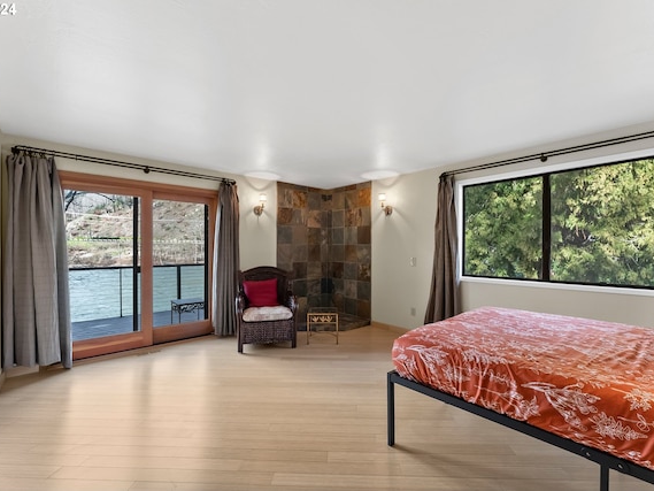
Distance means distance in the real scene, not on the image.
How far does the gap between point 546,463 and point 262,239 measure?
13.8ft

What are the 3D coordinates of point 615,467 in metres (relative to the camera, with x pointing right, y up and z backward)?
(1.19, -0.91, -1.28)

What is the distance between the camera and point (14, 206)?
120 inches

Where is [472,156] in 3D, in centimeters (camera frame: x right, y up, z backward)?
(179, 109, -383)

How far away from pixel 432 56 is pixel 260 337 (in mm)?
3414

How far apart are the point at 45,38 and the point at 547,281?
460cm

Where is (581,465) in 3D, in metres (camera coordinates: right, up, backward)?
(1.52, -1.31, -1.86)

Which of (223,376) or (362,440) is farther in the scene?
(223,376)

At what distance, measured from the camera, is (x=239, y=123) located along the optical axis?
282 cm

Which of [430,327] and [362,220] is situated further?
[362,220]

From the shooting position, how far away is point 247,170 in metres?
4.52

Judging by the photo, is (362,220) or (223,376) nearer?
(223,376)

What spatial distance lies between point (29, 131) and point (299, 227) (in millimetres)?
3494

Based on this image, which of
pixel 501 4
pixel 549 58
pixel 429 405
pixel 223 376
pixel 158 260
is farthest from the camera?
pixel 158 260

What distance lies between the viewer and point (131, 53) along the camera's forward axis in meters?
1.80

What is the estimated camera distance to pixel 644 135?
275 cm

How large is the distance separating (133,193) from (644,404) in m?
4.78

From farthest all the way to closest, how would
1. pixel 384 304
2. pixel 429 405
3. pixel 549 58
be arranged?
pixel 384 304
pixel 429 405
pixel 549 58

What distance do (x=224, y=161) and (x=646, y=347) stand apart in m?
4.24

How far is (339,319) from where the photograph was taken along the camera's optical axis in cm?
531

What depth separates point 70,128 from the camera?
297 cm

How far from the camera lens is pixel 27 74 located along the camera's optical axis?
6.70ft

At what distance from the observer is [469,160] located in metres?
3.97
